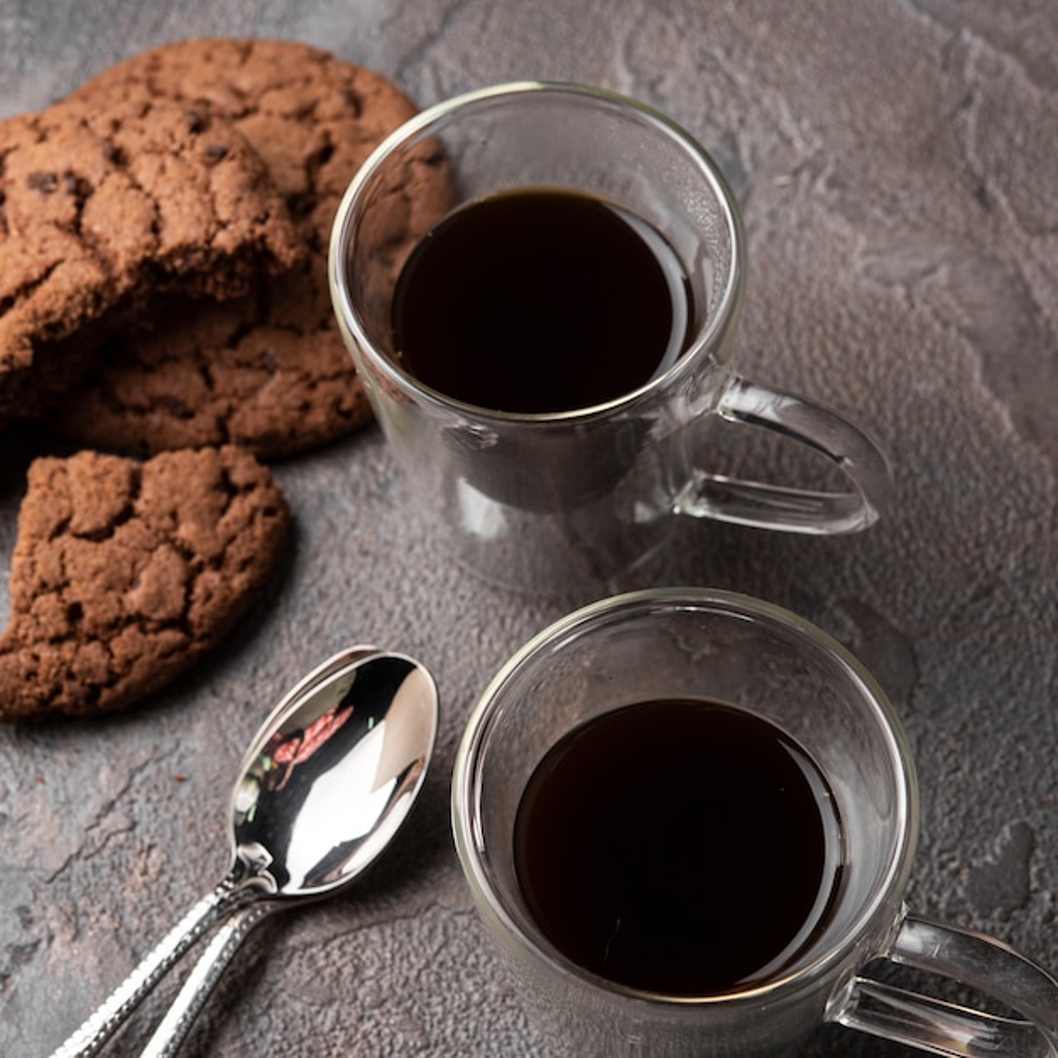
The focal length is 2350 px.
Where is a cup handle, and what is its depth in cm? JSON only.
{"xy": [793, 499], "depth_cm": 41.1}
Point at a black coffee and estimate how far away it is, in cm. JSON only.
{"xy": [678, 849], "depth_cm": 36.3}
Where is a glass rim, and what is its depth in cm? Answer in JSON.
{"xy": [739, 610], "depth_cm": 36.5}
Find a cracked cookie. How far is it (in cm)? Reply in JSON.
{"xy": [291, 316], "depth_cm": 43.4}
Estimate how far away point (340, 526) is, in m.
0.431
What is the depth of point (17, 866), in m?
0.407
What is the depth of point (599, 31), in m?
0.467
